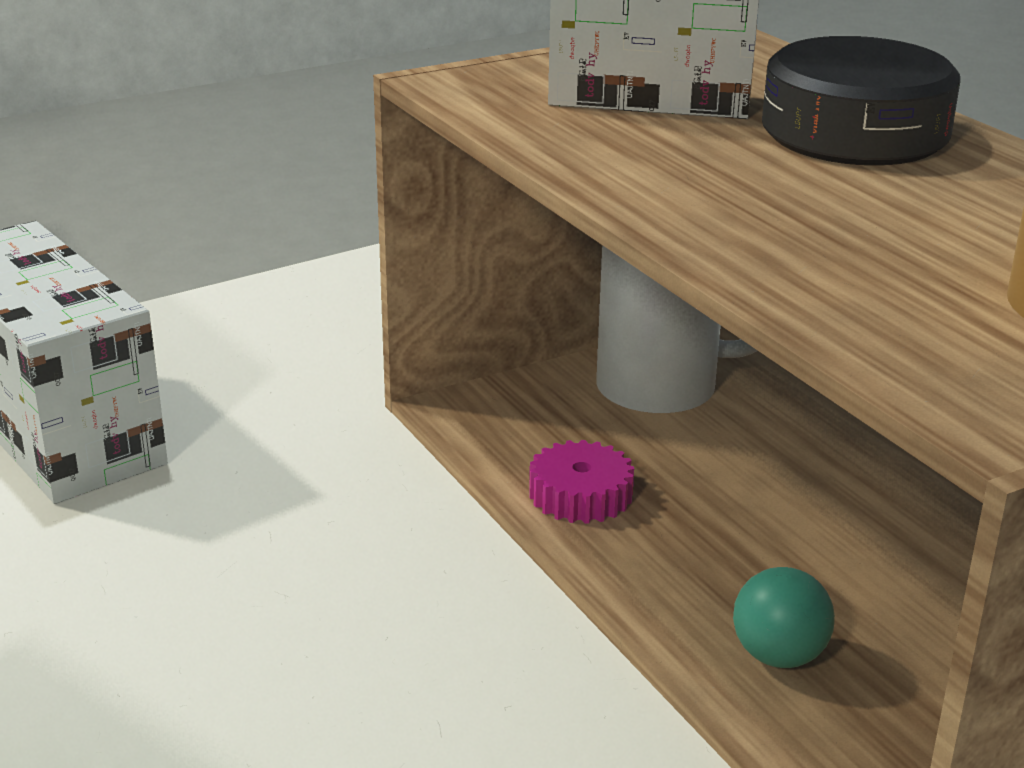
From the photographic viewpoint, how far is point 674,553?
2.351 ft

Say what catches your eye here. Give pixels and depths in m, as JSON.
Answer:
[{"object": "box", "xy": [73, 369], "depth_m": 0.736}, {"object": "gear", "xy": [581, 481], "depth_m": 0.741}]

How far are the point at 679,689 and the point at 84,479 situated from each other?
32.9cm

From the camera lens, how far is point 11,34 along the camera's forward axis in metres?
3.782

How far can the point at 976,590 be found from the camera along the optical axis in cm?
44.8

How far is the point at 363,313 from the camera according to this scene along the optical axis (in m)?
0.952

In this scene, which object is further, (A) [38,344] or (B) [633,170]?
(A) [38,344]

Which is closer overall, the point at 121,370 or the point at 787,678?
the point at 787,678

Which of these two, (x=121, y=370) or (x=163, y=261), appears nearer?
(x=121, y=370)

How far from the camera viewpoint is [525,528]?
0.733m

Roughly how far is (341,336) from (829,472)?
316 mm

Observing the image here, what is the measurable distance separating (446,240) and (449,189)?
0.096ft

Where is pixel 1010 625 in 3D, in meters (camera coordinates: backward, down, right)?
(-0.459, 0.074, 0.153)

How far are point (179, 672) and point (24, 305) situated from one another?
219mm

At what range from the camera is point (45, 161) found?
3593mm

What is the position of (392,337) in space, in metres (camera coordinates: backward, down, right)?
(-0.822, -0.026, -0.066)

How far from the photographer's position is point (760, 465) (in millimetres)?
786

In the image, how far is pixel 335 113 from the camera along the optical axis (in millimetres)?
3915
